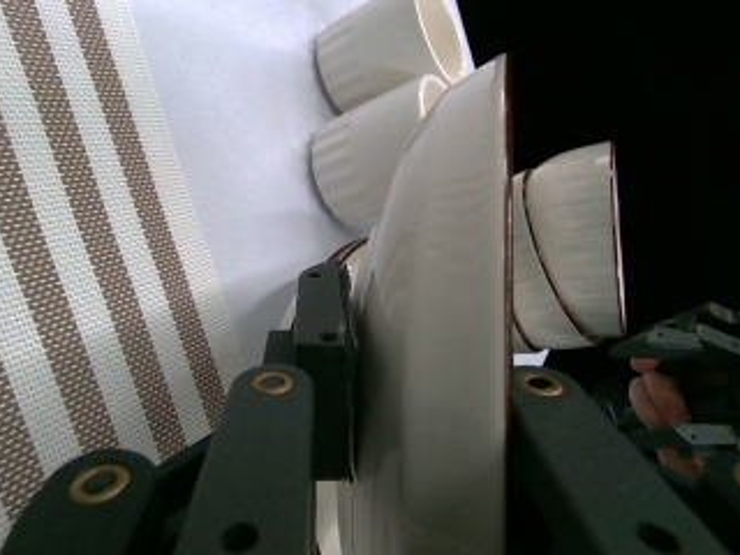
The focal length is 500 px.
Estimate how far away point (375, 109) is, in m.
0.243
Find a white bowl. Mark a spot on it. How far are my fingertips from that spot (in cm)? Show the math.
Where the fingertips would meet: pixel (373, 310), depth ≈ 11.4 cm
White bowl: pixel (570, 186), depth ≈ 26.8 cm
Forward = object depth - fingertip depth = 26.8 - 11.4 = 15.4 cm
Right of the fingertips ≈ 11.9 cm
Down from the fingertips ≈ -5.6 cm
Total distance = sqrt(forward^2 + right^2 + down^2) = sqrt(15.4^2 + 11.9^2 + (-5.6)^2) = 20.3 cm
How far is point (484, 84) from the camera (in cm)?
8.5
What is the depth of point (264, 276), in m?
0.222
